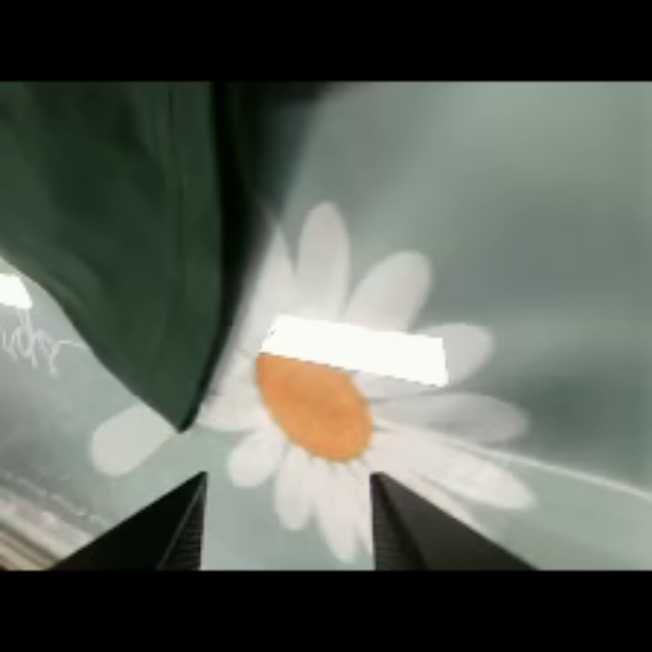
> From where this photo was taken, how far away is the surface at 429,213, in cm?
It's roughly 14.4 cm from the lens.
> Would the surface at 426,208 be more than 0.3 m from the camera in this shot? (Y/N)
N
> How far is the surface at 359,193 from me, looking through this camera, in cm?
It's 15.2 cm away.
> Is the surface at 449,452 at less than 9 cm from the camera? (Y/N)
N
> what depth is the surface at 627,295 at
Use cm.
Somewhere near 12.8 cm.
